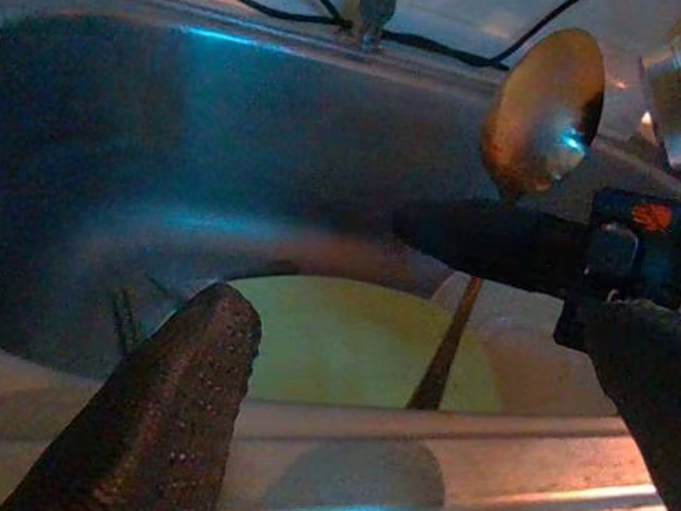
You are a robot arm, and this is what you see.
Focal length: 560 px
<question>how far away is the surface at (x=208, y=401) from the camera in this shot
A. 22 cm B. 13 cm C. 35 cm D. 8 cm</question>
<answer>D. 8 cm</answer>
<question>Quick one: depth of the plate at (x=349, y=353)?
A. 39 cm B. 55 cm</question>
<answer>A. 39 cm</answer>
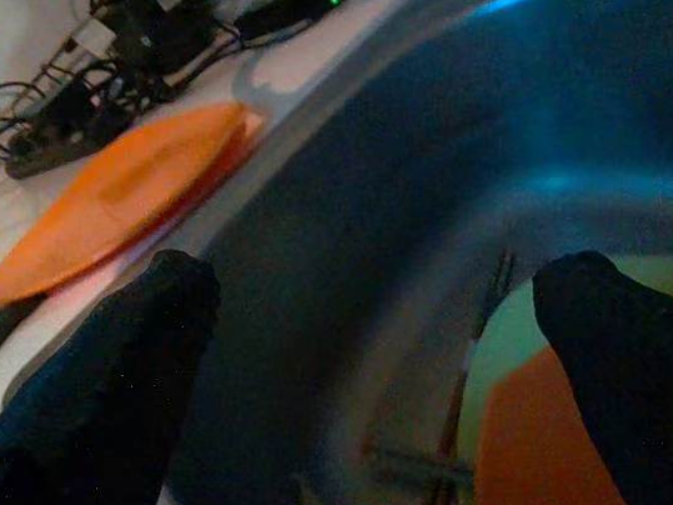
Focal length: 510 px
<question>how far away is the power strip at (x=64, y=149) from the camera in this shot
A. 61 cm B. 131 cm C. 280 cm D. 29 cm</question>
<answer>A. 61 cm</answer>
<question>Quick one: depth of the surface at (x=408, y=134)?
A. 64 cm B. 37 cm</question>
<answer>B. 37 cm</answer>
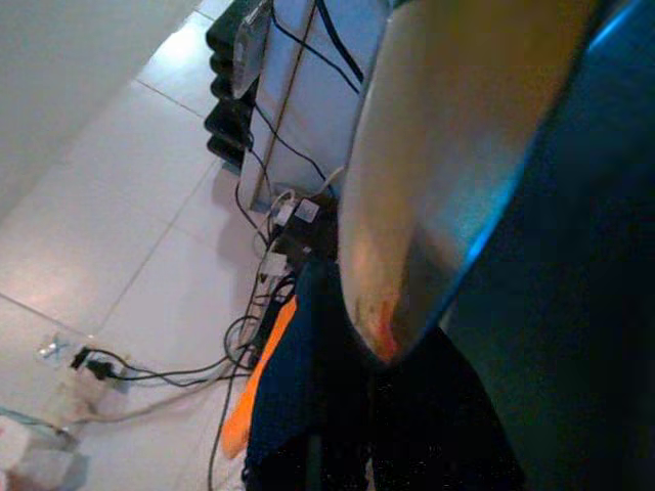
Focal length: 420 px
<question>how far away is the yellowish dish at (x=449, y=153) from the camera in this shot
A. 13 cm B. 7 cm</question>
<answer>B. 7 cm</answer>
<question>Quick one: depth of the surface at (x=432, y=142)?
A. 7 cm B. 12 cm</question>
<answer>A. 7 cm</answer>
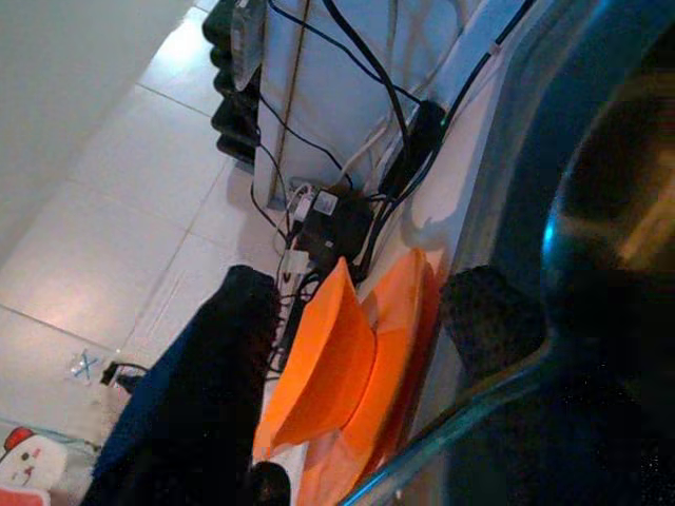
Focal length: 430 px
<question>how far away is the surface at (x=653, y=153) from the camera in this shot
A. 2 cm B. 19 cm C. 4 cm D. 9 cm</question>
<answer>D. 9 cm</answer>
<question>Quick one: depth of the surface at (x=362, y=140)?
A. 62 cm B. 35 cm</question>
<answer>A. 62 cm</answer>
